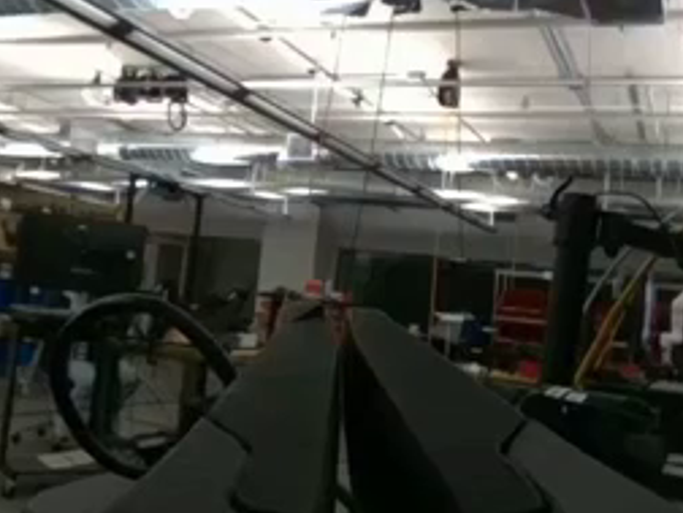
Comparing how far the point at (6, 104) and the point at (567, 487) are from the camera, the nearer is the point at (567, 487).
The point at (9, 191) lies at roughly 5.6m from the camera.
Of the two, the point at (207, 183) and the point at (467, 424), the farther is the point at (207, 183).
The camera is separated from the point at (191, 240) by 5.4m.
The distance from the camera to the point at (559, 362) comes out to 1.2m.
The point at (207, 183) lies at a distance from the point at (6, 104) of about 1.4m.
The point at (191, 240) and the point at (567, 487) sit about 5.4m from each other.
